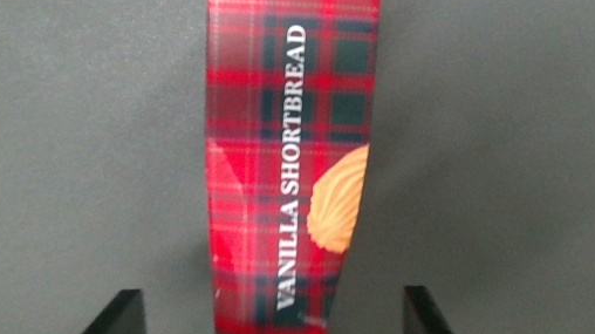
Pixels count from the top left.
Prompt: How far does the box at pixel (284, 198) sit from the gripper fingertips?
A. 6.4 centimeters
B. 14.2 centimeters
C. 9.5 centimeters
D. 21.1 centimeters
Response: A.

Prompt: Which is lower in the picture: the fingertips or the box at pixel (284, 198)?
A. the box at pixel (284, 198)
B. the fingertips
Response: B.

